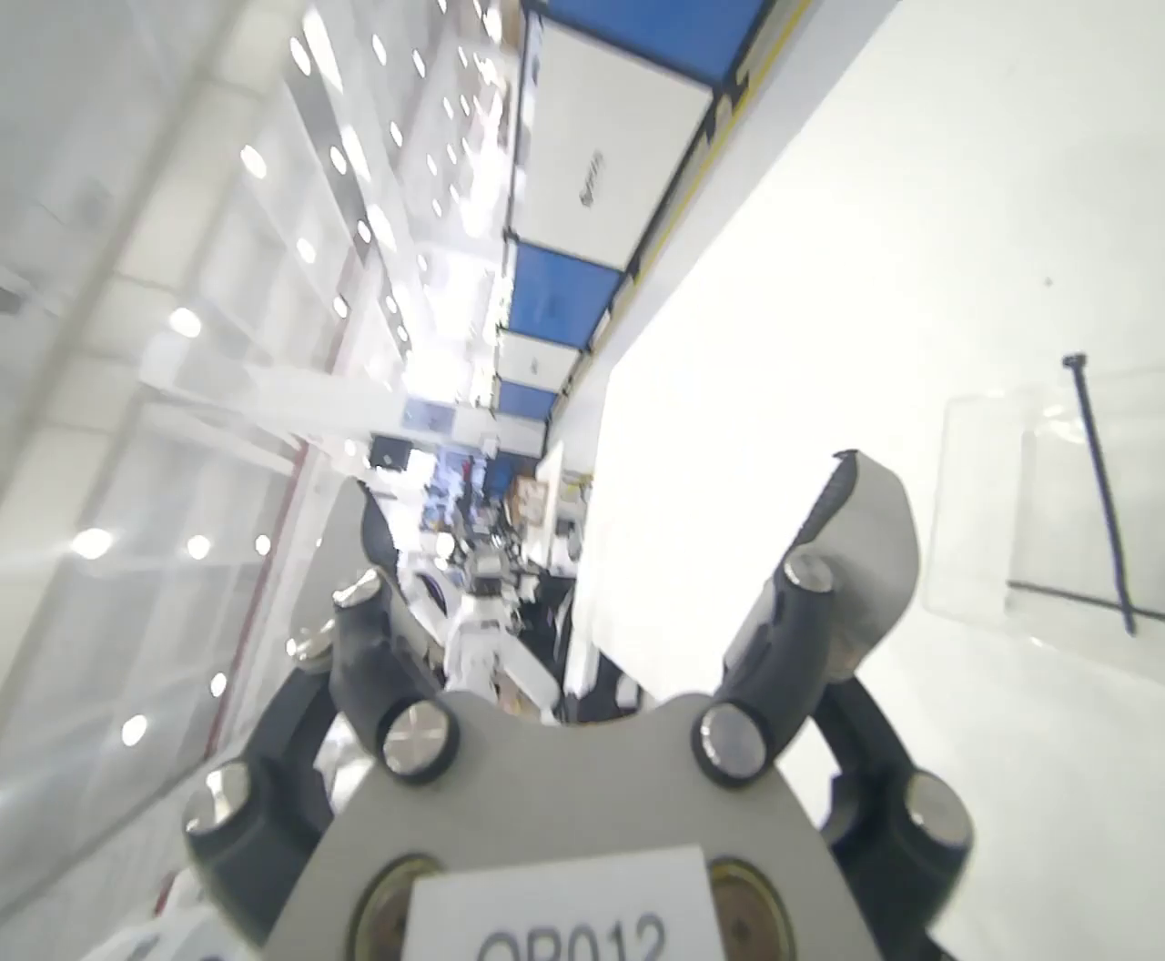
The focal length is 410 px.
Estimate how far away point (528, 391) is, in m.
4.71
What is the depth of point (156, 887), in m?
3.25
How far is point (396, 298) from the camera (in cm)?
503.0
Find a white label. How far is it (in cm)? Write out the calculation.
Location: (644, 905)
Edges: (410, 903), (712, 903)
Span in the image = 712 - 410 = 302 px
Real span ≈ 3.3 cm
Depth = focal length · real span / span in the image = 410 · 3.3 / 302 = 4.5 cm
